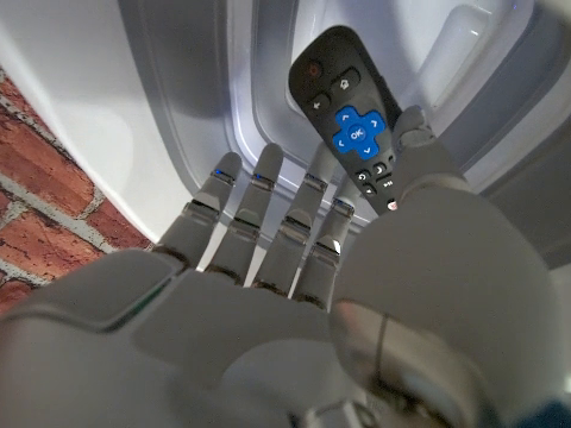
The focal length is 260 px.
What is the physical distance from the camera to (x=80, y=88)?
11.2 centimetres

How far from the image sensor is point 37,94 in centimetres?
10.3

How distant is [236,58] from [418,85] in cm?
15.1

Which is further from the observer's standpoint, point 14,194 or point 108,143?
point 14,194

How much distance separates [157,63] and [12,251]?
341 mm

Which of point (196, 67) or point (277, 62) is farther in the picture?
point (277, 62)

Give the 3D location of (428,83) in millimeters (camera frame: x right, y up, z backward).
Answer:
(120, 100, -217)

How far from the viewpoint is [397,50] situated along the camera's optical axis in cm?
20.9

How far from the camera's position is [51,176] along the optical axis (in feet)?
1.175

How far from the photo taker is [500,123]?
0.157 meters

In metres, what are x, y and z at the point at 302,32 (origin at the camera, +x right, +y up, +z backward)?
(0.015, 0.133, -0.215)

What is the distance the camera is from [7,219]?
0.330 meters

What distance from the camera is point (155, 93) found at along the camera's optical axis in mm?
143

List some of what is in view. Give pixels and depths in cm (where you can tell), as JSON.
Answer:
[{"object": "bucket", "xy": [190, 107], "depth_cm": 16.8}, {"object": "TV remote", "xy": [347, 119]}]

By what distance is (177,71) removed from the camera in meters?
0.147

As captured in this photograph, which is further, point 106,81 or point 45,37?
point 106,81

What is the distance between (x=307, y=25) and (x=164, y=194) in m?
0.161

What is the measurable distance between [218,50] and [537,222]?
0.621 ft
